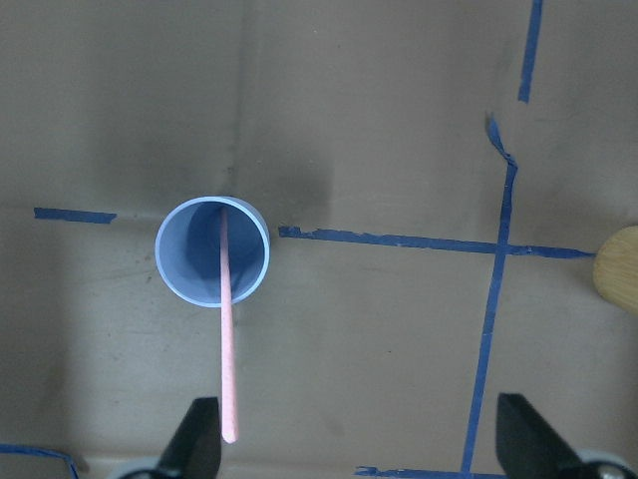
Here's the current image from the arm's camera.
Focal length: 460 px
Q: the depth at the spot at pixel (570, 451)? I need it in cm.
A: 11.3 cm
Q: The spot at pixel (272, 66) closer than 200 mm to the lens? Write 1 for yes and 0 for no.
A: 0
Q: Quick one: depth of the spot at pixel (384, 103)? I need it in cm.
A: 41.2 cm
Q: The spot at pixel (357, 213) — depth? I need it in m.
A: 0.427 m
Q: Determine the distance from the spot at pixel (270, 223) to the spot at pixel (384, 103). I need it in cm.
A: 14.9 cm
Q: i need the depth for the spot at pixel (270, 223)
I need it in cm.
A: 42.6 cm
